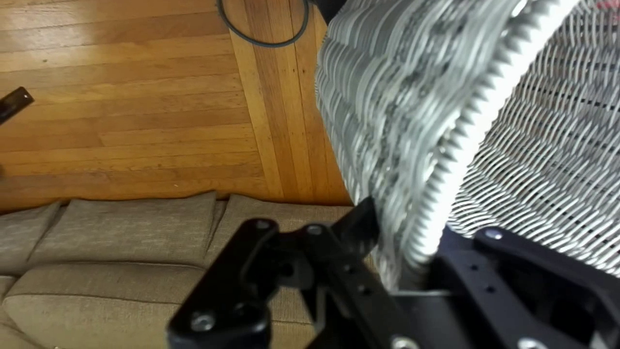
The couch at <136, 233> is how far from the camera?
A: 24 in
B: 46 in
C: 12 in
B
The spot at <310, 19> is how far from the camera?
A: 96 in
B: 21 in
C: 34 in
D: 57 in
C
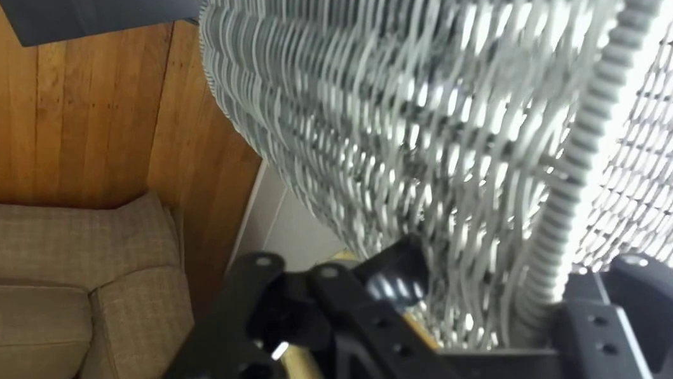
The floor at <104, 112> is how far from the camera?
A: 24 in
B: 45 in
B
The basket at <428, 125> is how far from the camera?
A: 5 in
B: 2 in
A
